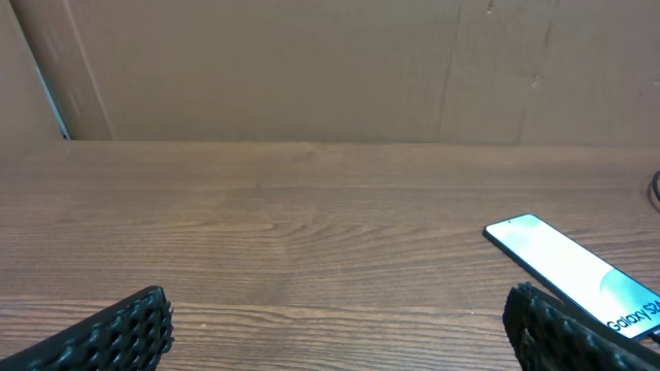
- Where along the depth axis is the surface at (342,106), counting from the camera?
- The surface at (342,106) appears at a camera distance of 60.0 centimeters.
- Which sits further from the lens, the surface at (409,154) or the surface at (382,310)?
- Given the surface at (382,310) and the surface at (409,154), the farther one from the lens is the surface at (409,154).
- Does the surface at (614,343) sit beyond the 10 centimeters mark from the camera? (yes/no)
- no
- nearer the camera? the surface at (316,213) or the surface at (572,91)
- In the comparison between the surface at (316,213) and the surface at (572,91), the closer to the camera is the surface at (316,213).
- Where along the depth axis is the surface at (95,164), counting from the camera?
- The camera depth at the surface at (95,164) is 55.3 centimeters.
